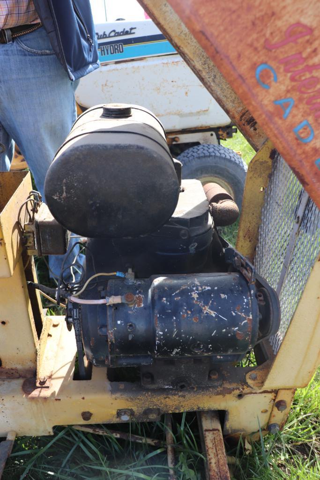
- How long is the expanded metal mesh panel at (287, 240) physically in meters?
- About 0.4 meters
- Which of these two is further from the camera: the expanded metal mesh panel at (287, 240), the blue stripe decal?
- The blue stripe decal
